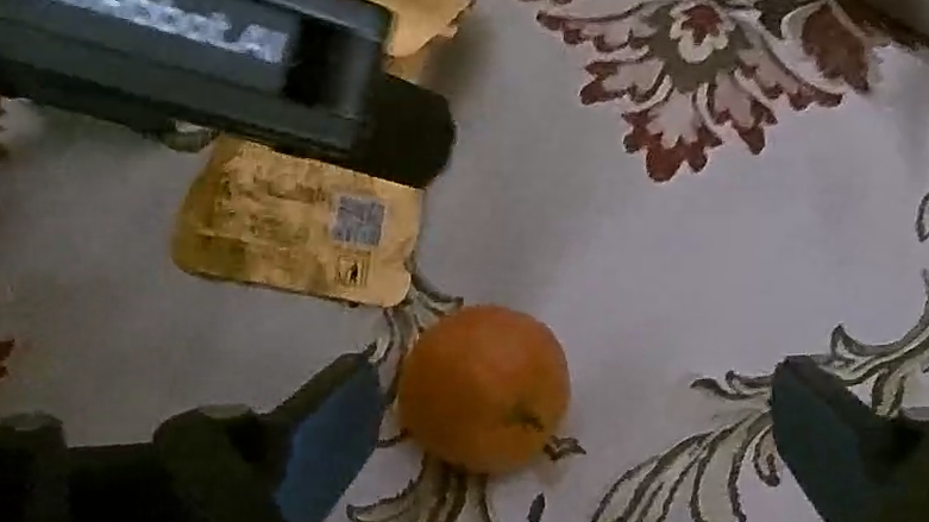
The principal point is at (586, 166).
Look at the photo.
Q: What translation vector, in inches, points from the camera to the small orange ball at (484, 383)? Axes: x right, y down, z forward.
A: (-0.8, 1.8, 7.0)
